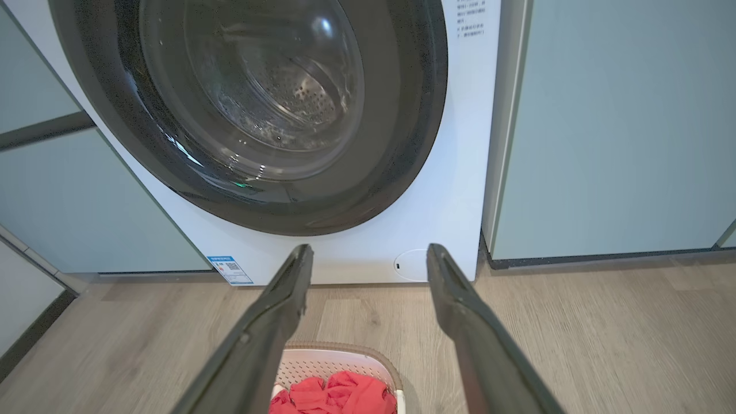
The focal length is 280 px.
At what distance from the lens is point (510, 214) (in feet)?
1.631

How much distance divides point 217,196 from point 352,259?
28.2 centimetres

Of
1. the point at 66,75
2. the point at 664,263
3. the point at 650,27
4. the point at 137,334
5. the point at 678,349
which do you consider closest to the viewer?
the point at 650,27

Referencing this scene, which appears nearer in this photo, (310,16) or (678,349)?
(310,16)

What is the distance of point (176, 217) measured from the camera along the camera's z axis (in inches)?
22.45

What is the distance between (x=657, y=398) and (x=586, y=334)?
128mm

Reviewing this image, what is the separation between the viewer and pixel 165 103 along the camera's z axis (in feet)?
1.337

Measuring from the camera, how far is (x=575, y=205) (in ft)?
1.558

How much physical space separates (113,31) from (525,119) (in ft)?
1.765

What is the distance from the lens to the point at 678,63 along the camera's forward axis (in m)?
0.325

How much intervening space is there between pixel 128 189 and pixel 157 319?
0.397 meters

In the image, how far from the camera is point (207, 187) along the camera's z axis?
1.579 ft

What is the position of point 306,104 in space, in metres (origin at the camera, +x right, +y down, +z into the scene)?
(-0.084, -0.144, 0.403)

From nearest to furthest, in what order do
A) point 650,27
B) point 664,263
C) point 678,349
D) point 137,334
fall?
point 650,27 < point 678,349 < point 664,263 < point 137,334

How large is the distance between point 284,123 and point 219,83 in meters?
0.102

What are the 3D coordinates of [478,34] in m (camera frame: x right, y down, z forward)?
(0.127, -0.194, 0.315)

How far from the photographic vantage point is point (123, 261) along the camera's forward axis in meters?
0.735

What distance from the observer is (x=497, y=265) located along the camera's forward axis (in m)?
0.598

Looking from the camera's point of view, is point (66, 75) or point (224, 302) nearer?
point (66, 75)

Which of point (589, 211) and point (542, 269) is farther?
point (542, 269)

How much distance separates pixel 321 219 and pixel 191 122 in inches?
9.81

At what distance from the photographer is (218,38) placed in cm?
35.7

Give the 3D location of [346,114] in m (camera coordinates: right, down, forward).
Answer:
(-0.027, -0.127, 0.393)
